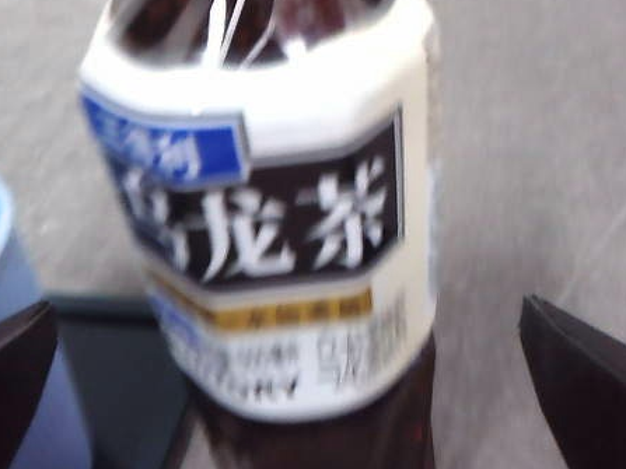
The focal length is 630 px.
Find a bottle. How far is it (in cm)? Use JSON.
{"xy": [255, 77], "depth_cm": 9.9}
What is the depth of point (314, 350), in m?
0.129
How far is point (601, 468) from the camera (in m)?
0.096
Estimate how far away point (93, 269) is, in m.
0.311
